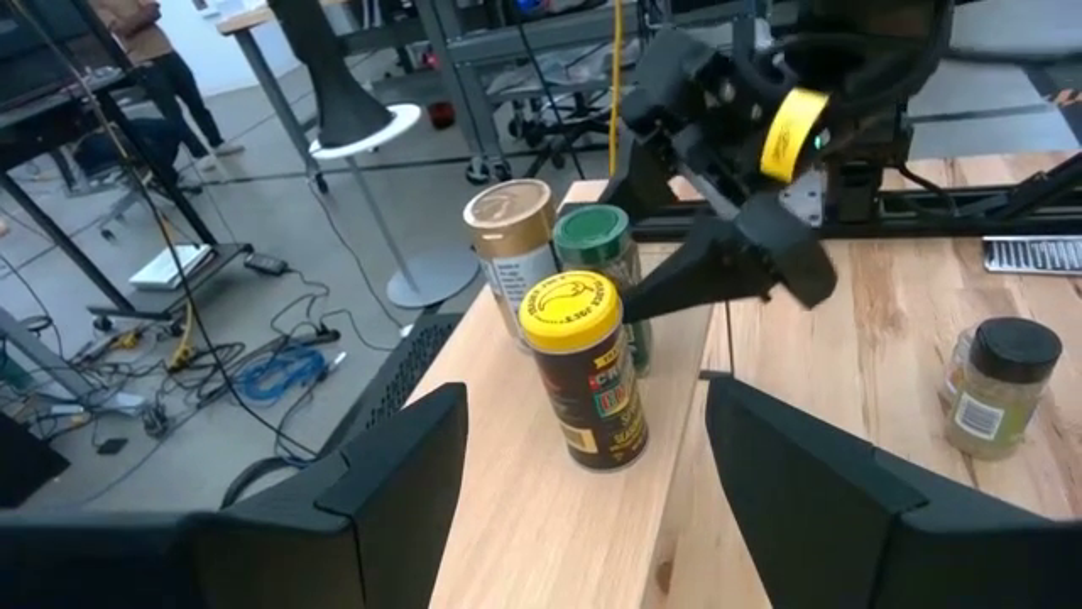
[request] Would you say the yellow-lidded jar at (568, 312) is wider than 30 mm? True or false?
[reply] true
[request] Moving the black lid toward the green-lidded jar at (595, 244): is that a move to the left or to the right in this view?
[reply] left
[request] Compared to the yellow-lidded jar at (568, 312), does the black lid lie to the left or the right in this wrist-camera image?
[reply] right
